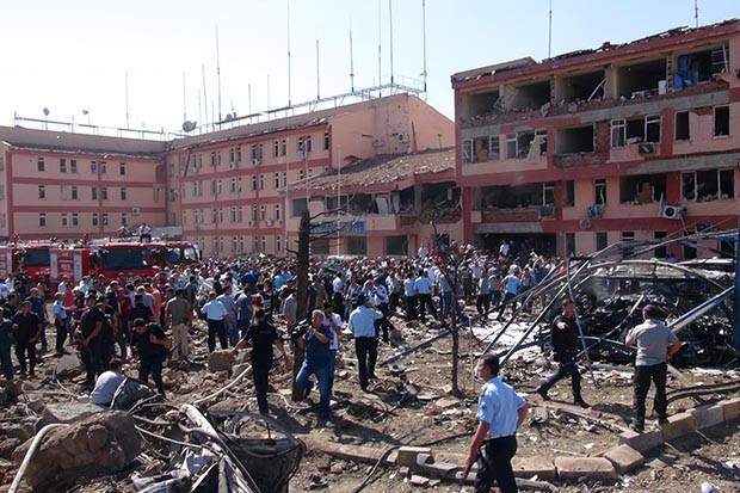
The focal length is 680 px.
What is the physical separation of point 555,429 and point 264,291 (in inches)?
412

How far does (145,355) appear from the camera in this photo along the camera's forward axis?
10977mm

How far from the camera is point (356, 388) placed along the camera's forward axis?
11.7 metres

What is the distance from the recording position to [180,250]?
2961 centimetres

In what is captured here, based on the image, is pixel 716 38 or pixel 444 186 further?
pixel 444 186

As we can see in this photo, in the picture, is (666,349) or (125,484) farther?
(666,349)

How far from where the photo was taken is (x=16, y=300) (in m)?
14.5

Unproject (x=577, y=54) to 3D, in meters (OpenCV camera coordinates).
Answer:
(9.20, -8.54, 30.00)

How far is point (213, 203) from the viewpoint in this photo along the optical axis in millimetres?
52719

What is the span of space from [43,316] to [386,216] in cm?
2228

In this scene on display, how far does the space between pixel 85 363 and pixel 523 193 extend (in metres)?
26.3

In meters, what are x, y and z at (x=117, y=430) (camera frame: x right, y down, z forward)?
(-2.80, 2.04, 7.49)

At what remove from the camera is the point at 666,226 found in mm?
27422

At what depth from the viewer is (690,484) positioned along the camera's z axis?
7.23 metres

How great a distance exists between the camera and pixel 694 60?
89.8ft

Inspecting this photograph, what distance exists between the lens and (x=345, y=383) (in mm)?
12078

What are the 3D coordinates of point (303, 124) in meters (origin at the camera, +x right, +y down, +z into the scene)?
(-4.40, -8.09, 44.88)

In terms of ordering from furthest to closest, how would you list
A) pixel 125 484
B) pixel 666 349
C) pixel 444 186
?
pixel 444 186 → pixel 666 349 → pixel 125 484

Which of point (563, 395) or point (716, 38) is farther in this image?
point (716, 38)

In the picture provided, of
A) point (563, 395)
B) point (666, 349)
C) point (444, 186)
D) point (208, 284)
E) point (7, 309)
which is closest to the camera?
point (666, 349)

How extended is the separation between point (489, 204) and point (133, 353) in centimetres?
2300

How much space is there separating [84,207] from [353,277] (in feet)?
138

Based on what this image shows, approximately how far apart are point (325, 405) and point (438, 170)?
1076 inches
